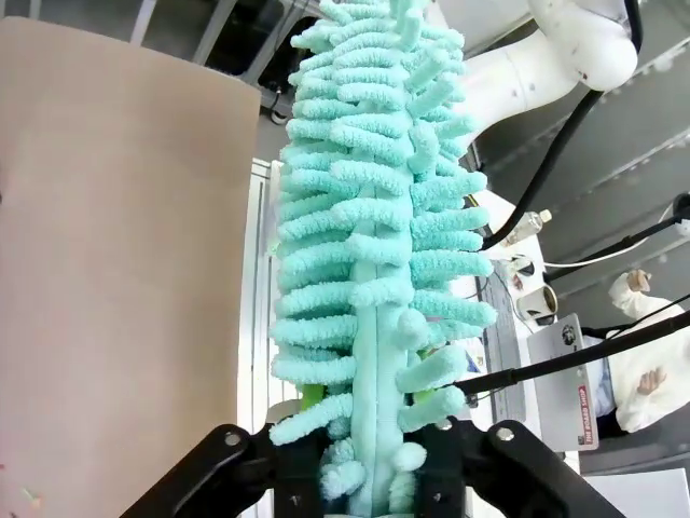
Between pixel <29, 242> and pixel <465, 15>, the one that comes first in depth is pixel <29, 242>.
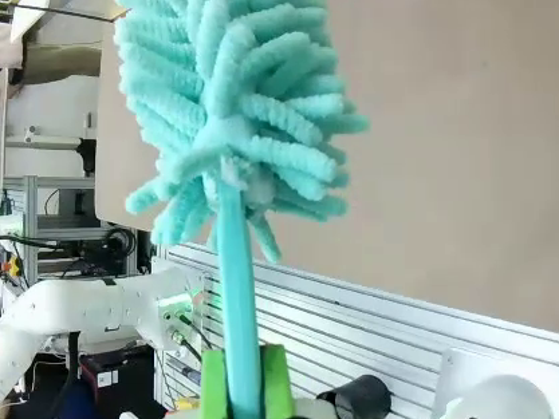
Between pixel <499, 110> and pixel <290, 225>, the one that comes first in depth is pixel <499, 110>.
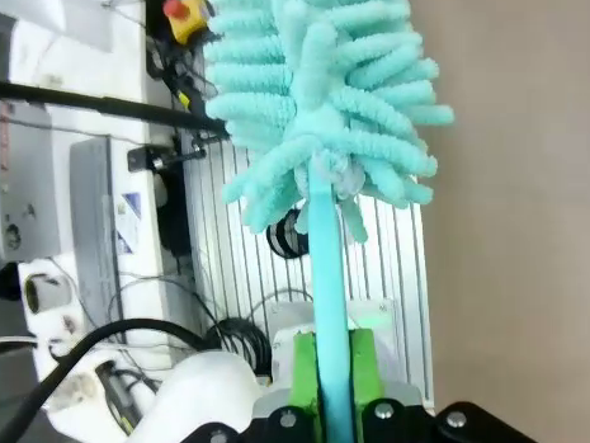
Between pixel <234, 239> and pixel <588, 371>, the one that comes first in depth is pixel <588, 371>.
